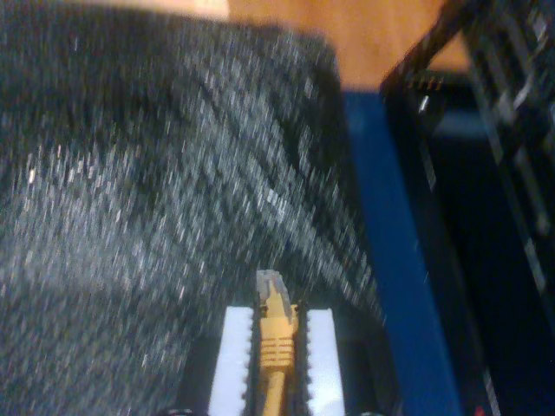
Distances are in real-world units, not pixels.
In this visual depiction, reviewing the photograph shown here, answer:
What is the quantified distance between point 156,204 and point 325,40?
241mm

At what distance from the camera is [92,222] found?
378mm

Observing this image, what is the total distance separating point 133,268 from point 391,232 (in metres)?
0.272

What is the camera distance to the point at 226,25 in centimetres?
47.7

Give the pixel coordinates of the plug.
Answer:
[270, 295]

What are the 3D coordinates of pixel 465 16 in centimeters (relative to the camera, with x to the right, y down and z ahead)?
(15.6, -16.4, 45.9)

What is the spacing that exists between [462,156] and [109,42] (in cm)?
34.5

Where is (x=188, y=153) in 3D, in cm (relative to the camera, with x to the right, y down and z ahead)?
(-7.6, -4.2, 42.3)

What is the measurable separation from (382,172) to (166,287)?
0.275 m

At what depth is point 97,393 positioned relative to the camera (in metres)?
0.347

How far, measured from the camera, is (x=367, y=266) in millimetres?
453

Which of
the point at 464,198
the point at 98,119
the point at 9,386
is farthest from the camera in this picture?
the point at 464,198

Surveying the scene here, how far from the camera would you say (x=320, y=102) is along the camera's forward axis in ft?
1.607

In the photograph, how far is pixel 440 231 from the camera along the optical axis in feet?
1.720

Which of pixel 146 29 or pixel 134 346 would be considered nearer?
pixel 134 346

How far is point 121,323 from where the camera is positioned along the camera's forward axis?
366mm

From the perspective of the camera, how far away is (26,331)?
13.47 inches

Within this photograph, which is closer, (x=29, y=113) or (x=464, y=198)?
(x=29, y=113)
